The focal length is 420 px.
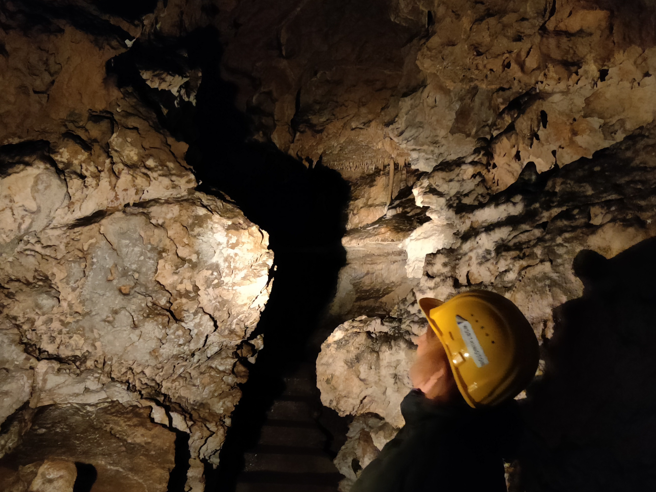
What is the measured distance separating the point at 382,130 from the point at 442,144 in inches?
28.0

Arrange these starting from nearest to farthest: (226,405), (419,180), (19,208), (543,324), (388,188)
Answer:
(543,324) → (19,208) → (226,405) → (419,180) → (388,188)

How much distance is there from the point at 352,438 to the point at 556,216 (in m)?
1.90

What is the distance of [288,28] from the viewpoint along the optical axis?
411 cm

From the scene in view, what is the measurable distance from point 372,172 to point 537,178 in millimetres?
1793

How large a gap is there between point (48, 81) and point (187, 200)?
104cm

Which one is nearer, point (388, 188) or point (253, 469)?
point (253, 469)

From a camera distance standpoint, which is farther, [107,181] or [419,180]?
[419,180]

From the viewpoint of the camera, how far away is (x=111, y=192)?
246 centimetres

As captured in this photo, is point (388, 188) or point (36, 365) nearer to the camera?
point (36, 365)

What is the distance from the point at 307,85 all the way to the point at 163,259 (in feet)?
8.11

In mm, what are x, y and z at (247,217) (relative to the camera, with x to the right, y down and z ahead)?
(-510, -178, 2673)

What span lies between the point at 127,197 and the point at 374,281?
6.71 ft

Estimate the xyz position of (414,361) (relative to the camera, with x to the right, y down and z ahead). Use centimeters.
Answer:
(45, 60, 213)

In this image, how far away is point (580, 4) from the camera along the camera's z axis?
2.07 metres

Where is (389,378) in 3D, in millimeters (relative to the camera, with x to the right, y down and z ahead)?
(365, 782, 2440)

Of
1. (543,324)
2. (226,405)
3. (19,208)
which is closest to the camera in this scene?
(543,324)

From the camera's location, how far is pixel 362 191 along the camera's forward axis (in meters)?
4.00

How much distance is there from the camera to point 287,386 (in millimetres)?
3133

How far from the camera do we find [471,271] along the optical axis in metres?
2.37

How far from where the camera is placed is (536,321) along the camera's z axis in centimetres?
192

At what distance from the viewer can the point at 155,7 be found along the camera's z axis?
3.53 meters

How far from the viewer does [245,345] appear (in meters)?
2.85
